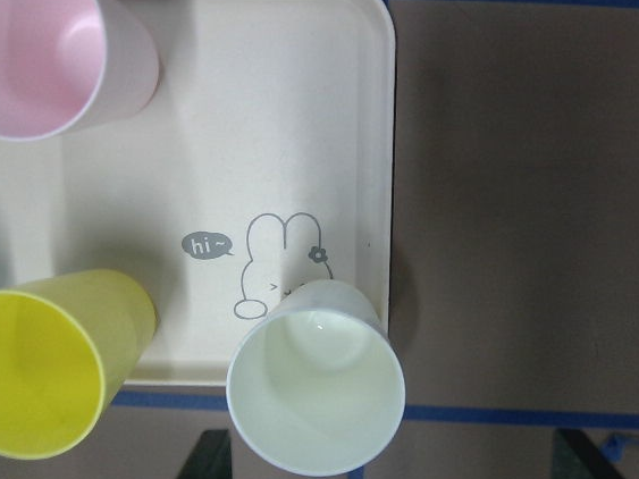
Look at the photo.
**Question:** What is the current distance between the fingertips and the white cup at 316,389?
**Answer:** 5.5 inches.

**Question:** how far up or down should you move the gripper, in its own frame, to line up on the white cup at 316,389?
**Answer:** Down: 1.4 inches.

